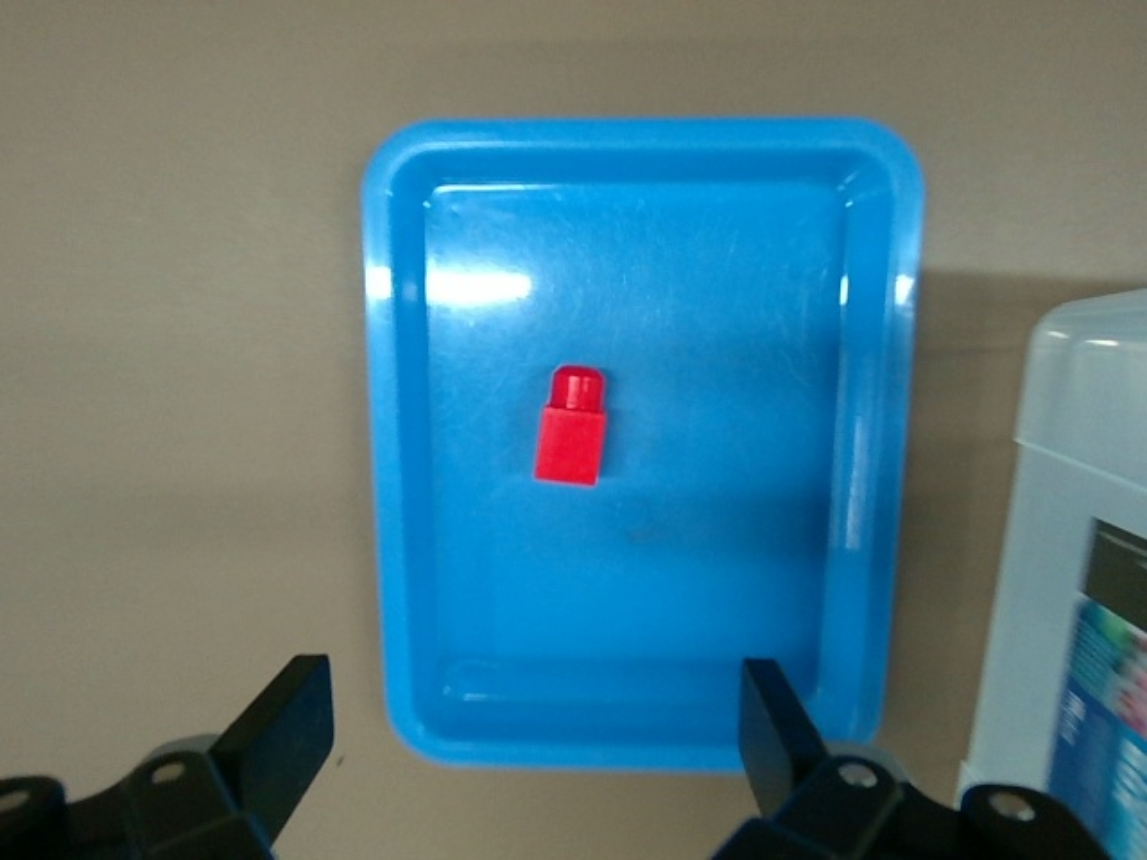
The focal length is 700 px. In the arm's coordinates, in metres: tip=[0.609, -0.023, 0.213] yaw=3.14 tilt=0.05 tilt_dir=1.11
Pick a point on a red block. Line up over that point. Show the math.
Red block: at (570, 439)
Where the gripper would land: (568, 502)
Gap right in the picture ≈ 0.004 m
Gap up in the picture ≈ 0.038 m
Picture right, in the arm's axes = (cos(yaw), sin(yaw)) = (cos(3.14), sin(3.14)) = (-1.000, 0.002)
Picture up, in the arm's axes = (-sin(yaw), cos(yaw)) = (-0.002, -1.000)
Move = gap right × picture right + gap up × picture up = 0.004 × (-1.000, 0.002) + 0.038 × (-0.002, -1.000) = (-0.004, -0.038) m
Target = tip + move = (0.609, -0.023) + (-0.004, -0.038) = (0.605, -0.061) m
Distance to move = √((-0.004)² + (-0.038)²) = 0.038 m
Lined up before moving (within 0.02 m)? 0.038 ≥ 0.02, so no
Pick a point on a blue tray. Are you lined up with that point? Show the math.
Blue tray: at (723, 264)
Where the gripper would land: (568, 502)
Gap right in the picture ≈ 0.082 m
Gap up in the picture ≈ 0.122 m
Picture right, in the arm's axes = (cos(yaw), sin(yaw)) = (cos(3.14), sin(3.14)) = (-1.000, 0.002)
Picture up, in the arm's axes = (-sin(yaw), cos(yaw)) = (-0.002, -1.000)
Move = gap right × picture right + gap up × picture up = 0.082 × (-1.000, 0.002) + 0.122 × (-0.002, -1.000) = (-0.082, -0.122) m
Target = tip + move = (0.609, -0.023) + (-0.082, -0.122) = (0.527, -0.145) m
Distance to move = √((-0.082)² + (-0.122)²) = 0.147 m
Lined up (within 0.02 m)? 0.147 ≥ 0.02, so no
